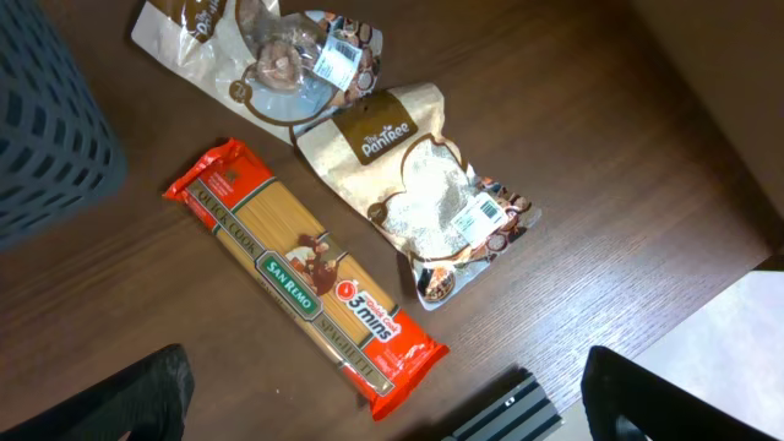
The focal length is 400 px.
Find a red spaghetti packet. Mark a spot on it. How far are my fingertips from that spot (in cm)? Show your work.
Where the fingertips would meet: at (387, 366), depth ≈ 9.5 cm
Red spaghetti packet: at (380, 348), depth ≈ 38.5 cm
Forward = object depth − fingertip depth = 38.5 − 9.5 = 29.0 cm
Right of the fingertips ≈ -0.8 cm
Down from the fingertips ≈ 9.0 cm
Total distance = √(forward² + right² + down²) = √(29.0² + (-0.8)² + 9.0²) = 30.4 cm
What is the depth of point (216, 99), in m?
0.43
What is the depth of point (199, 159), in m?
0.40
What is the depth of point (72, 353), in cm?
39.3
